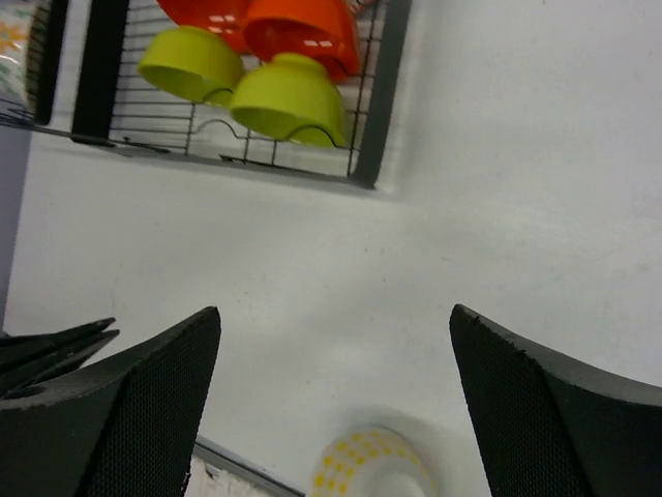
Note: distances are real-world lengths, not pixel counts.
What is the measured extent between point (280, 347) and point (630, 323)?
12.78 inches

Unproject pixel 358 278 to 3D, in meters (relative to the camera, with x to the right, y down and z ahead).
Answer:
(0.019, 0.023, 0.411)

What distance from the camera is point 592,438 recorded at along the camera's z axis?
0.218ft

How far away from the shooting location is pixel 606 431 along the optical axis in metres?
0.063

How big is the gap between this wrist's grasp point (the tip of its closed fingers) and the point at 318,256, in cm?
28.3

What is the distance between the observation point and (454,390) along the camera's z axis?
1.212ft

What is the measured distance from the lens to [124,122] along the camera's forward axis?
544 mm

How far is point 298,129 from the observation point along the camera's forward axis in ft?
1.352

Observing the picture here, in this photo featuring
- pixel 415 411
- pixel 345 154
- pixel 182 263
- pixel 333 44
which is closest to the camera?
pixel 333 44

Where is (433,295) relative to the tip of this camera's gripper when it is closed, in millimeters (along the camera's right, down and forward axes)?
(89, 20, 230)

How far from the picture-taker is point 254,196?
1.529 ft

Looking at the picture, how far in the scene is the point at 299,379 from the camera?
0.437 meters

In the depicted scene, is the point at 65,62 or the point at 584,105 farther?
the point at 65,62

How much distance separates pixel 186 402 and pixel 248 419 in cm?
38.6

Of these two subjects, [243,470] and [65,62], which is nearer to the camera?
[243,470]

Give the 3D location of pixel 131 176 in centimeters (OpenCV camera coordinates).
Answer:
(-28.4, -10.7, 55.3)

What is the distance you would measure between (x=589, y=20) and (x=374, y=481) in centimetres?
45.1

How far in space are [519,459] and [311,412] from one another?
36.5cm

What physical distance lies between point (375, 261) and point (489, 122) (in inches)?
6.45

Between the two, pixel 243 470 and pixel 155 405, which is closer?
pixel 155 405

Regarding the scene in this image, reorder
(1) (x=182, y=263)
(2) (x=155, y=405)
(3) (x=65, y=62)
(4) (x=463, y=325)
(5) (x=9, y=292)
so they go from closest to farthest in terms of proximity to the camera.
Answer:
(2) (x=155, y=405) → (4) (x=463, y=325) → (1) (x=182, y=263) → (3) (x=65, y=62) → (5) (x=9, y=292)

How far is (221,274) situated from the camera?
484 millimetres

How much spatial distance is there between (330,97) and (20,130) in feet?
2.113

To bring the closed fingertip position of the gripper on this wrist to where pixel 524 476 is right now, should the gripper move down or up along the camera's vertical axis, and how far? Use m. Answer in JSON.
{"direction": "down", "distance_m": 0.032}

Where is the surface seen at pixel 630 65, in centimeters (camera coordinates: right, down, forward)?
(23.0, -14.9, 31.7)

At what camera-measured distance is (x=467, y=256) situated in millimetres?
367

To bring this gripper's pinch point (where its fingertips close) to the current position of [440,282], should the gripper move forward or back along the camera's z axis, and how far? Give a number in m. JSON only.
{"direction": "forward", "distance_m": 0.227}
